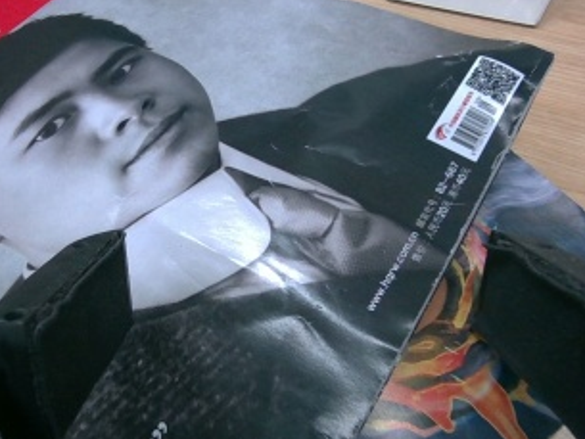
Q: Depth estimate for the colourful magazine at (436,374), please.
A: It's about 9.2 cm away.
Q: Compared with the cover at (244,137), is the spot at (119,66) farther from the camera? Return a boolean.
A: true
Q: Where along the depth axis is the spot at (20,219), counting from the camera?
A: 12.2 cm or so.
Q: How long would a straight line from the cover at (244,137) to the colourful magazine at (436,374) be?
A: roughly 8.1 cm
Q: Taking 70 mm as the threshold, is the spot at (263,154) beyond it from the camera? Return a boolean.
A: true
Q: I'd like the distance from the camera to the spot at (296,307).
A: 9.6 cm, roughly.
